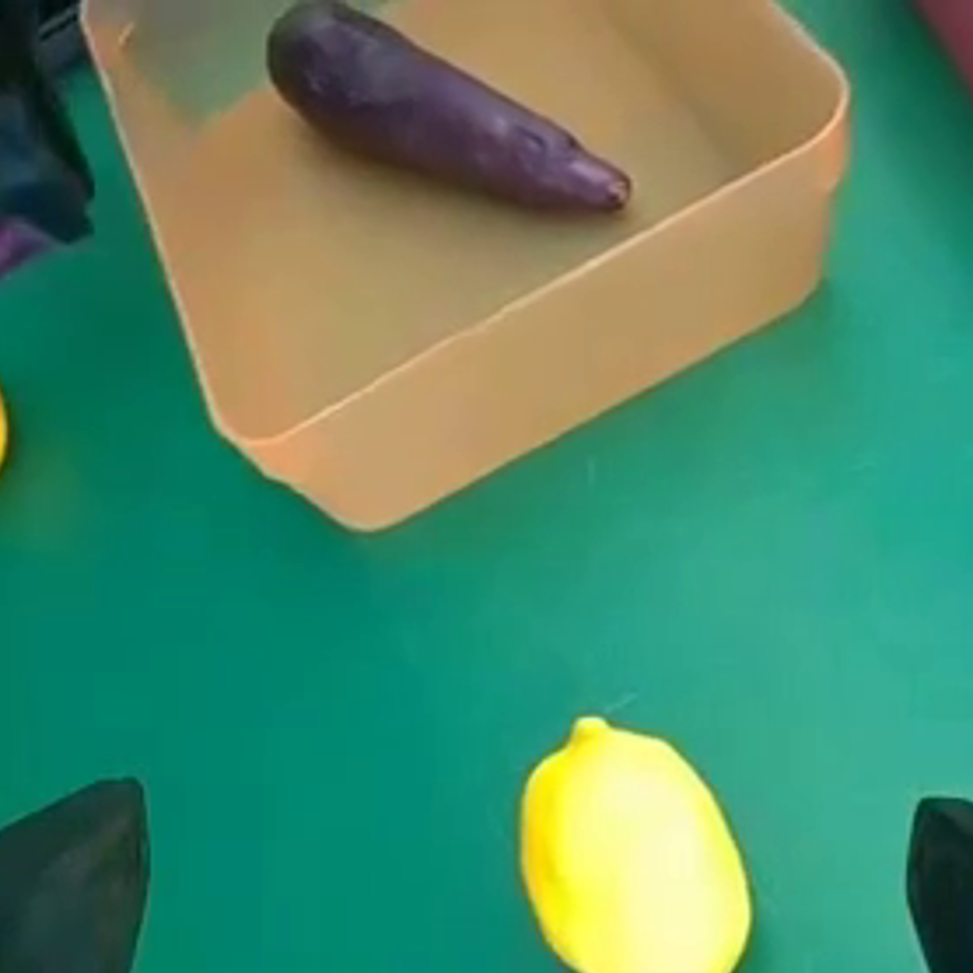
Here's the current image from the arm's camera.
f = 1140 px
Query: Which way must the lemon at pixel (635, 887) move to reach the dark purple eggplant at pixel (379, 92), left or right?
Result: left
Query: Does the lemon need to move down or up in the image so that it reaches the dark purple eggplant?
Result: up
Query: Assess: is the lemon narrow enough for a finger spread of 3 centimetres? Yes or no?
Result: No
Query: The lemon stays put; to reach it, must the dark purple eggplant move farther from the camera or closer to it?
Result: closer
